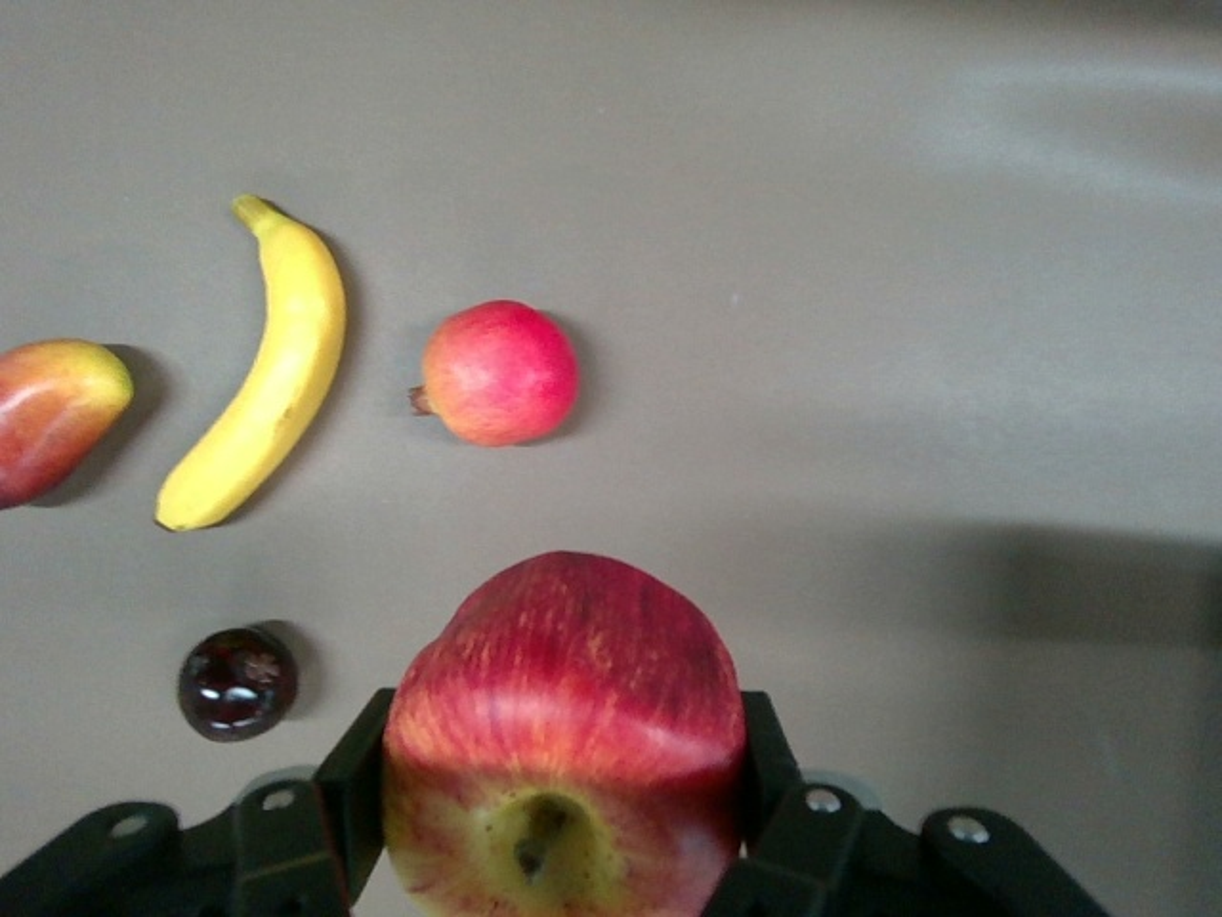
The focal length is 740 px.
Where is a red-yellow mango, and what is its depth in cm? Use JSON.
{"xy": [56, 409], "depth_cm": 38.3}
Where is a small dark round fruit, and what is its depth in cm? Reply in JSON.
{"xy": [239, 681], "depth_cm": 39.2}
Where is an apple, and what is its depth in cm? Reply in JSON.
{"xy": [564, 734], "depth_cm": 11.6}
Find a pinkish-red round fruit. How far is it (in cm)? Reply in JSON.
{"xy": [499, 373], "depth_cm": 35.3}
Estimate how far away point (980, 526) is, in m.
0.428
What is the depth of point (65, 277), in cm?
42.4
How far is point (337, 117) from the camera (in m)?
0.416
